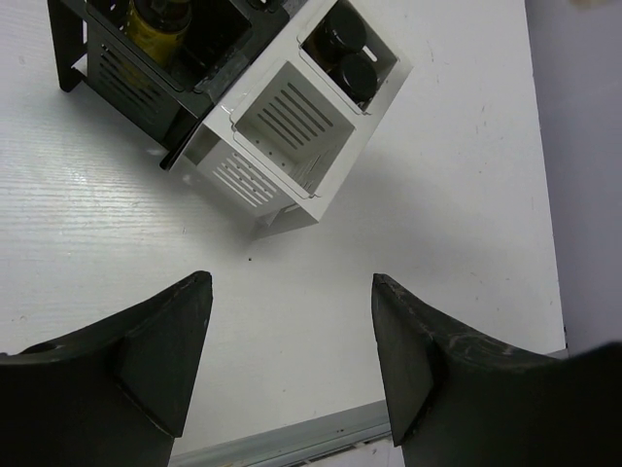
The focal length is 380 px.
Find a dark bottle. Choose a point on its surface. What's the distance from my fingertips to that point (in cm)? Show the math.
Where the fingertips would meet: at (289, 280), depth ≈ 14.9 cm
Dark bottle: at (340, 36), depth ≈ 31.2 cm
Forward = object depth - fingertip depth = 31.2 - 14.9 = 16.3 cm
Right of the fingertips ≈ 3.6 cm
Down from the fingertips ≈ -18.1 cm
Distance = √(forward² + right² + down²) = √(16.3² + 3.6² + (-18.1)²) = 24.6 cm
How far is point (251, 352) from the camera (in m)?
0.381
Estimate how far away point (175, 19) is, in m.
0.241
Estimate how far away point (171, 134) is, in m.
0.317
